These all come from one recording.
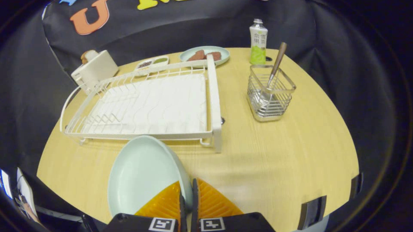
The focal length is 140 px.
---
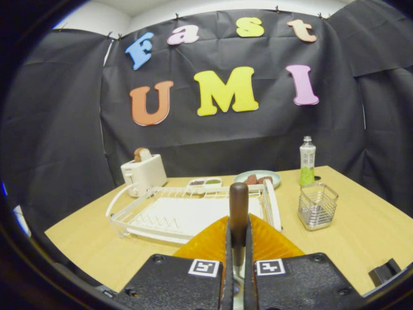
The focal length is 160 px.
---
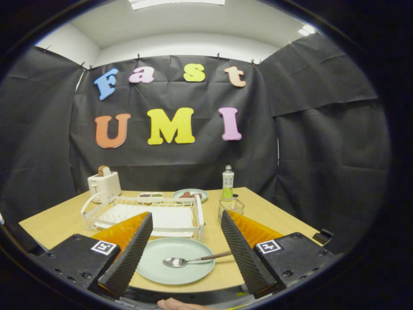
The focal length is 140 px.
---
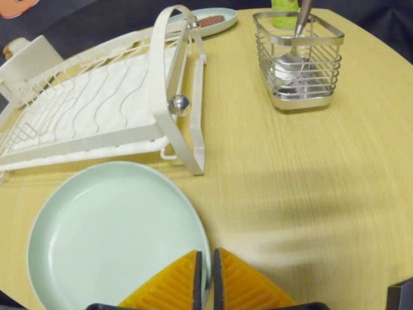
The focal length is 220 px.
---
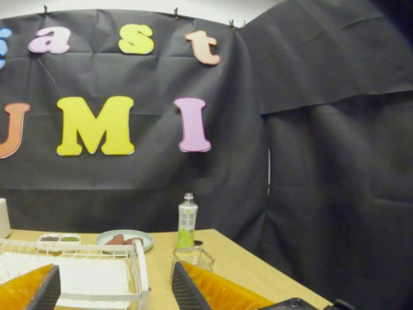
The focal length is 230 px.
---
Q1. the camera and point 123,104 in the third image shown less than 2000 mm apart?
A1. Yes.

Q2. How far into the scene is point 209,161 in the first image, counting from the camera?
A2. Roughly 229 mm.

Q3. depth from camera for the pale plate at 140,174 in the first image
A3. The pale plate at 140,174 in the first image sits about 169 mm away.

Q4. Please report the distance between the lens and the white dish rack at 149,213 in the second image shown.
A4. The white dish rack at 149,213 in the second image shown sits about 464 mm away.

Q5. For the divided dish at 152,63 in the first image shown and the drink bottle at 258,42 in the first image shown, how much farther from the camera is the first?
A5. Depth difference is 171 mm.

